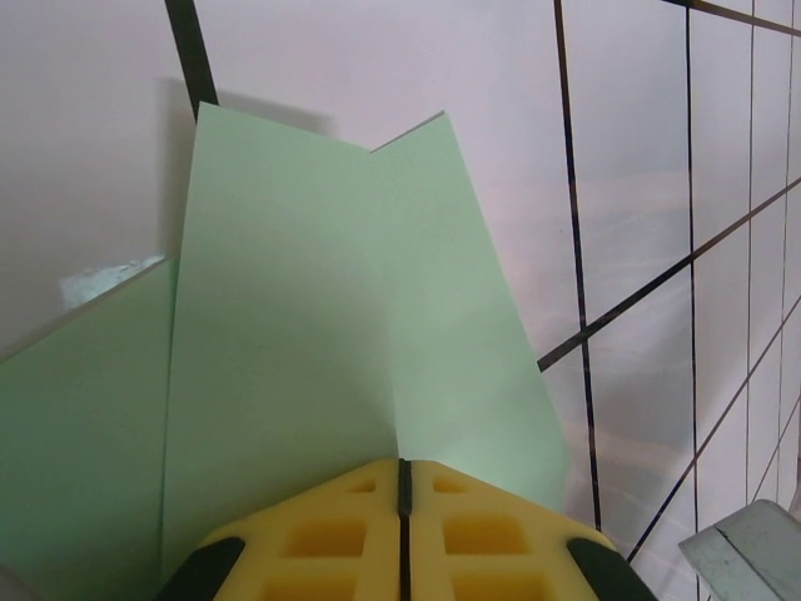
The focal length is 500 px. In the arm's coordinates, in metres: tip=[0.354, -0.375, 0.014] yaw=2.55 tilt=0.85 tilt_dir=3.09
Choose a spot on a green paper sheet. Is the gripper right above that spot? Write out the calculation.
Green paper sheet: at (84, 391)
Going straight down, the gripper lands at: (387, 475)
Gap right in the image ≈ -0.051 m
Gap up in the image ≈ 0.025 m
Image right, in the arm's axes = (cos(yaw), sin(yaw)) = (cos(2.55), sin(2.55)) = (-0.830, 0.558)
Image up, in the arm's axes = (-sin(yaw), cos(yaw)) = (-0.558, -0.830)
Move = gap right * image right + gap up * image up = -0.051 * (-0.830, 0.558) + 0.025 * (-0.558, -0.830) = (0.028, -0.049) m
Goal = tip + move = (0.354, -0.375) + (0.028, -0.049) = (0.382, -0.424) m
Length of the move = sqrt(0.028^2 + (-0.049)^2) = 0.056 m
Lined up (within 0.02 m)? 0.056 >= 0.02, so no
